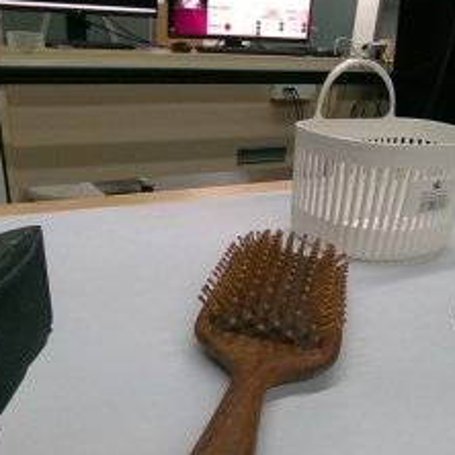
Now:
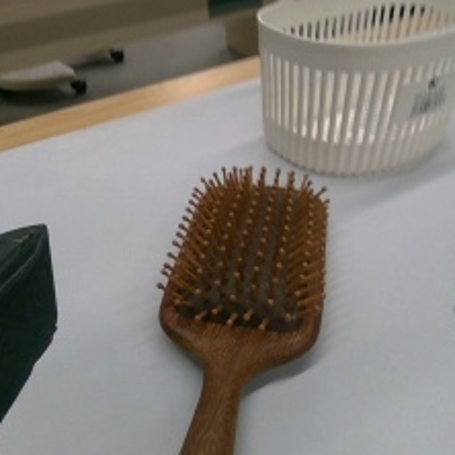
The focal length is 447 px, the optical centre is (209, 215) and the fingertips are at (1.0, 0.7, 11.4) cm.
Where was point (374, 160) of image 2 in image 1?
[387, 248]
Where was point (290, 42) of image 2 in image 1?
[320, 139]
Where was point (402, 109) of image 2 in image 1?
[412, 203]
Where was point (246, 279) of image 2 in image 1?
[276, 303]
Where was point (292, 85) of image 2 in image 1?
[319, 175]
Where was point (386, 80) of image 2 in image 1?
[398, 176]
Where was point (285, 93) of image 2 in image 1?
[313, 182]
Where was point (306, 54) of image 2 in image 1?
[332, 149]
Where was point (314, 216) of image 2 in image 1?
[335, 271]
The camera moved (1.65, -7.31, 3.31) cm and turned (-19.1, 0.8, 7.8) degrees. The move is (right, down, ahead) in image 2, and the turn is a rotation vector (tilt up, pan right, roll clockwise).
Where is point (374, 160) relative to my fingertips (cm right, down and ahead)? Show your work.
In image 1: (387, 248)
Lens distortion: small
Without the rotation = (387, 248) rotated by (19.1, -0.8, -7.8) degrees = (379, 71)
Parallax in y = 71 − 160 = -89 px
Pixels from centre = 71 − 215 = -144 px
Depth = (focal length × move down − pixels from centre × move ahead) ÷ parallax = (447 × (-7.31) − (-144) × 3.31) ÷ (-89) = (-3267.57 − (-476.64)) ÷ (-89) = -2790.93 ÷ (-89) = 31.4 cm
Right of the camera = (x − centre x) × depth ÷ focal length = (374 − 209) × 31.4 ÷ 447 = 11.6 cm
Down from the camera = (y − centre y) × depth ÷ focal length = (160 − 215) × 31.4 ÷ 447 = -3.9 cm
From the fingertips = (right, down, depth) − fingertips = (11.6, -3.9, 31.4) − (1.0, 0.7, 11.4) = (10.6, -4.6, 20.0) cm
Between the fingers? no
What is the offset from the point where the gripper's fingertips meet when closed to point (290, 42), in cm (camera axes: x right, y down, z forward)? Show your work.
In image 1: (320, 139)
Lens distortion: small
Without the rotation = (320, 139) rotated by (19.1, -0.8, -7.8) degrees = (304, -46)
Parallax in y = -46 − 42 = -88 px
Pixels from centre = -46 − 215 = -261 px
Depth = (focal length × move down − pixels from centre × move ahead) ÷ parallax = (447 × (-7.31) − (-261) × 3.31) ÷ (-88) = (-3267.57 − (-863.91)) ÷ (-88) = -2403.66 ÷ (-88) = 27.3 cm
Right of the camera = (x − centre x) × depth ÷ focal length = (290 − 209) × 27.3 ÷ 447 = 4.9 cm
Down from the camera = (y − centre y) × depth ÷ focal length = (42 − 215) × 27.3 ÷ 447 = -10.6 cm
From the fingertips = (right, down, depth) − fingertips = (4.9, -10.6, 27.3) − (1.0, 0.7, 11.4) = (3.9, -11.3, 15.9) cm
Between the fingers? no
